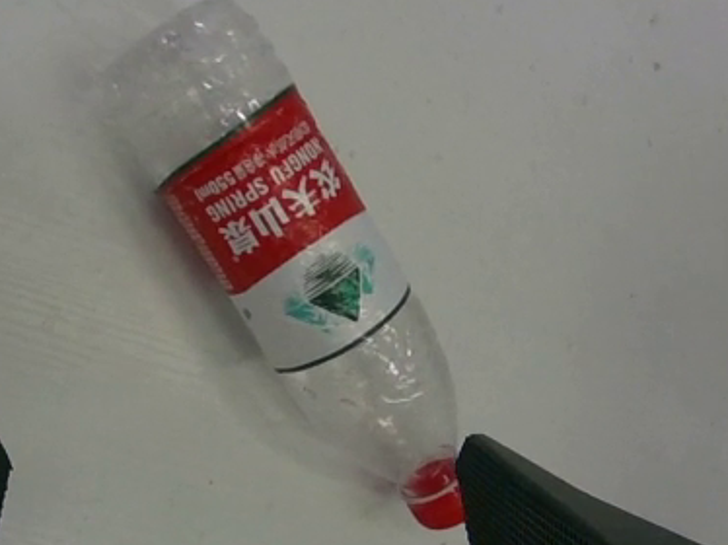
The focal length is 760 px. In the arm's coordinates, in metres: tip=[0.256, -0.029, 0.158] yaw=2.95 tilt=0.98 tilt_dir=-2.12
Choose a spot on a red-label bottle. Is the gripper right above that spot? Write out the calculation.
Red-label bottle: pixel (291, 265)
Where the gripper would land: (47, 440)
Error right in the picture ≈ 0.069 m
Error up in the picture ≈ 0.062 m
Picture right, in the arm's axes = (cos(yaw), sin(yaw)) = (cos(2.95), sin(2.95)) = (-0.982, 0.190)
Picture up, in the arm's axes = (-sin(yaw), cos(yaw)) = (-0.190, -0.982)
Move = error right · picture right + error up · picture up = 0.069 · (-0.982, 0.190) + 0.062 · (-0.190, -0.982) = (-0.080, -0.048) m
New position = tip + move = (0.256, -0.029) + (-0.080, -0.048) = (0.176, -0.077) m
Length of the move = √((-0.080)² + (-0.048)²) = 0.093 m
Lined up (within 0.02 m)? 0.093 ≥ 0.02, so no
